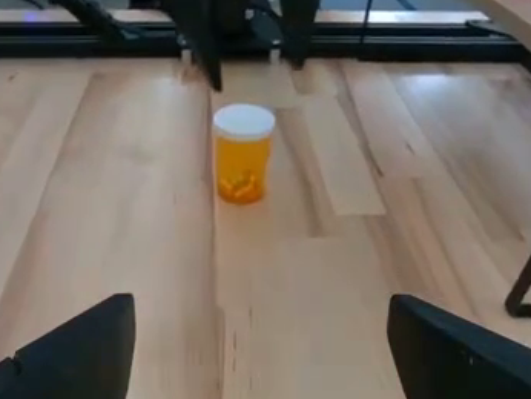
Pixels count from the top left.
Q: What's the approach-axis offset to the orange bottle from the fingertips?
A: Approx. 0.261 meters
